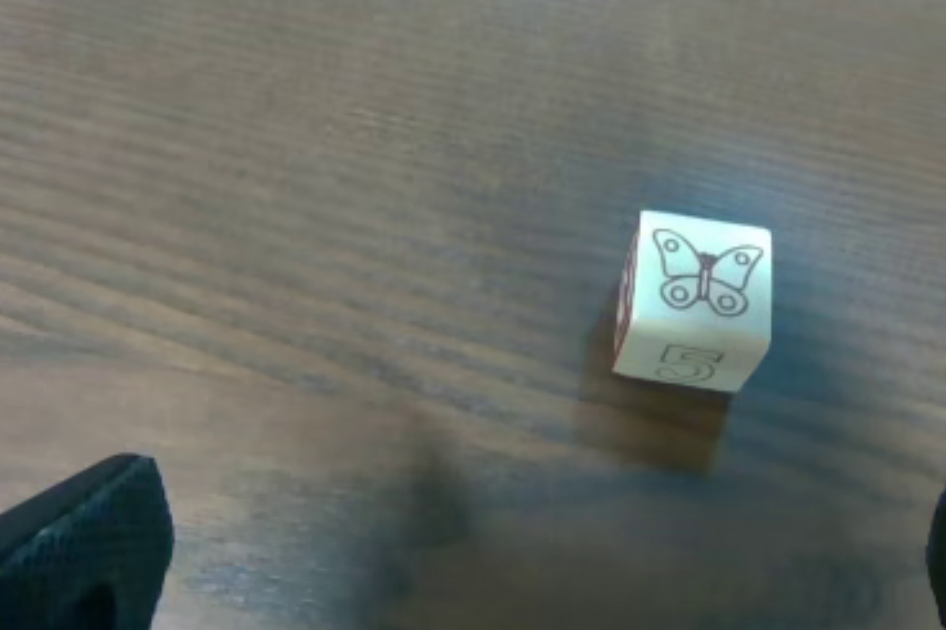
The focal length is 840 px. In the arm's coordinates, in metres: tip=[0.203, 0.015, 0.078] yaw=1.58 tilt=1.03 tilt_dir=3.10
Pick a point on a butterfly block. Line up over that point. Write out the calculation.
Butterfly block: pixel (695, 291)
Where the gripper would land: (503, 609)
Error right in the picture ≈ 0.038 m
Error up in the picture ≈ 0.059 m
Picture right, in the arm's axes = (cos(yaw), sin(yaw)) = (cos(1.58), sin(1.58)) = (-0.009, 1.000)
Picture up, in the arm's axes = (-sin(yaw), cos(yaw)) = (-1.000, -0.009)
Move = error right × picture right + error up × picture up = 0.038 × (-0.009, 1.000) + 0.059 × (-1.000, -0.009) = (-0.059, 0.037) m
Goal = tip + move = (0.203, 0.015) + (-0.059, 0.037) = (0.144, 0.052) m
Length of the move = √((-0.059)² + 0.037²) = 0.070 m
Lined up to begin with (within 0.02 m)? 0.070 ≥ 0.02, so no
